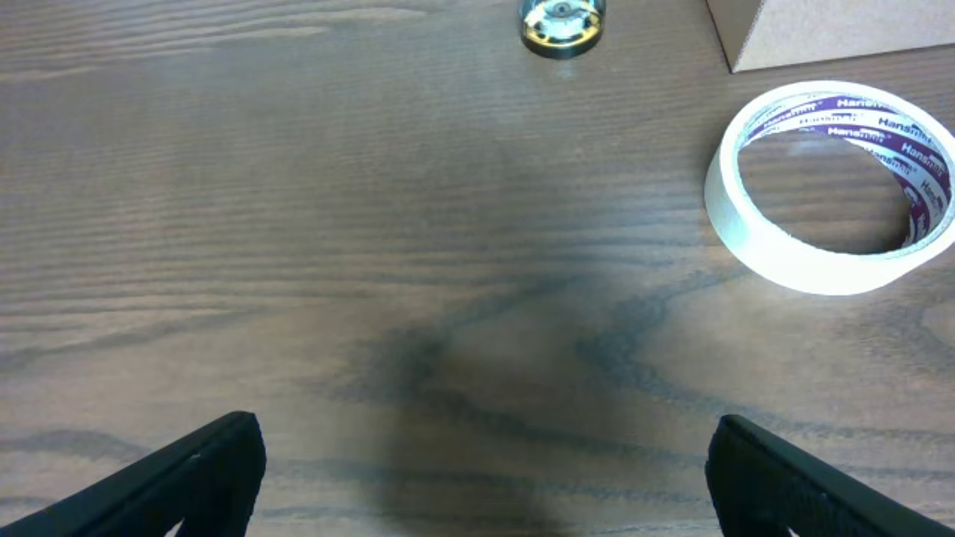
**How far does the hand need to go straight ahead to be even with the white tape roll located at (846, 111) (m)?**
Approx. 0.147 m

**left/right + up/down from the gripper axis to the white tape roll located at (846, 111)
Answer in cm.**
15.9 cm to the right and 4.2 cm up

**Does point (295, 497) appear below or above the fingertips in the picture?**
Below

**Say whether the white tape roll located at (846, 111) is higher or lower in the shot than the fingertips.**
Higher

